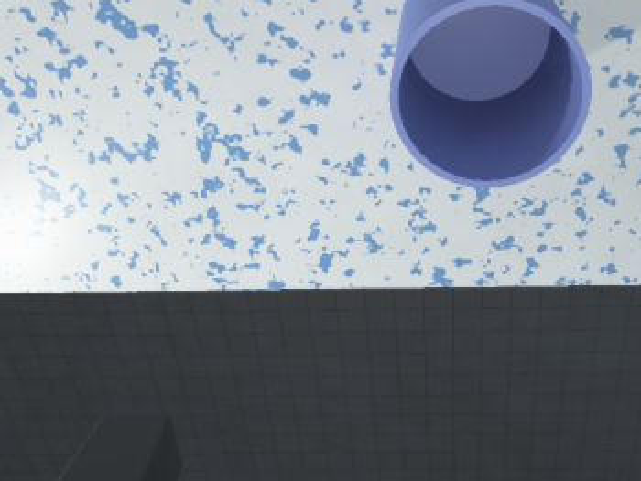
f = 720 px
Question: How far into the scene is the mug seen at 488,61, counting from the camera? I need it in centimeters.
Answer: I'd say 31.8 centimeters.

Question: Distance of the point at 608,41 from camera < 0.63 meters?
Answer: Yes.

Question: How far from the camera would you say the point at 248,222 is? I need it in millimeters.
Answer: Around 386 millimeters.

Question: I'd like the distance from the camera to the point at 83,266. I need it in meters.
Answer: Roughly 0.416 meters from the viewpoint.

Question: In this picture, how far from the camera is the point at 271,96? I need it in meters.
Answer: The camera is 0.347 meters from the point at 271,96.

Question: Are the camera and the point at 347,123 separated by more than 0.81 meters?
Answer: No.

